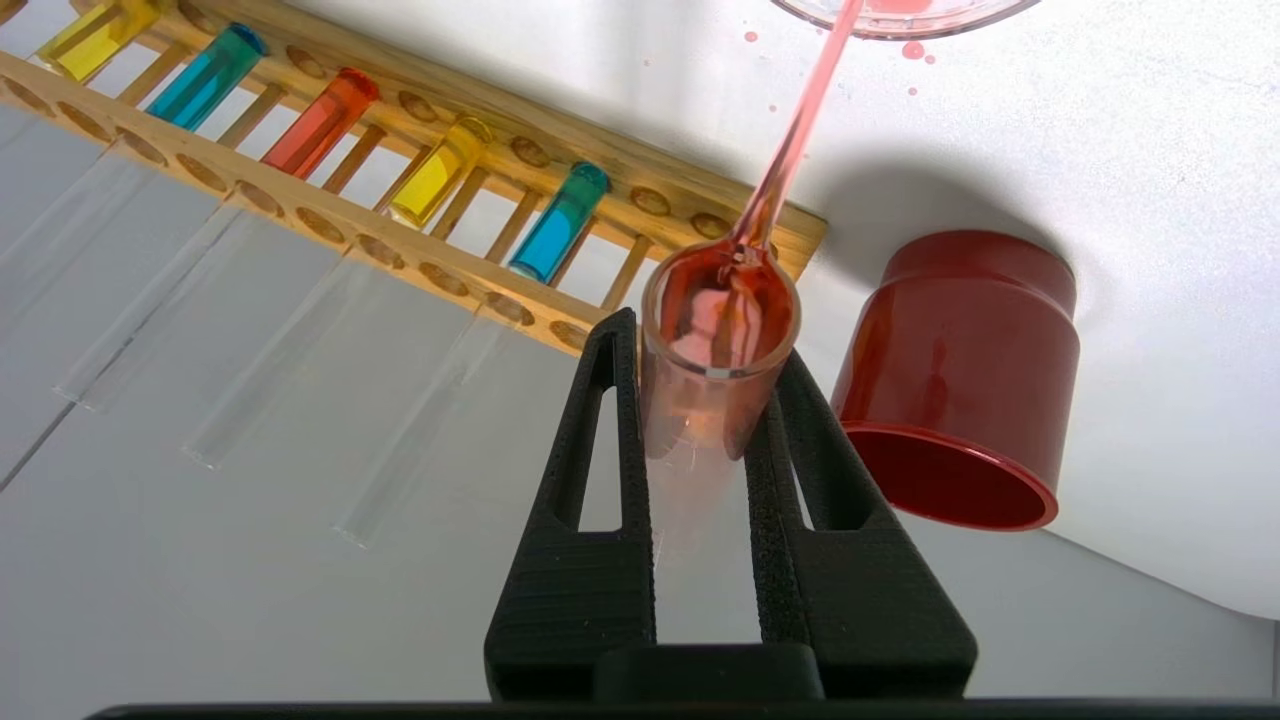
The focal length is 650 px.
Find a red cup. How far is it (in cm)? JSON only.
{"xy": [957, 376], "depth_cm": 20.7}
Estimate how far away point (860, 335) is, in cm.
24.8
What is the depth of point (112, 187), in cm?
48.9
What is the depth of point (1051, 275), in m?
0.227
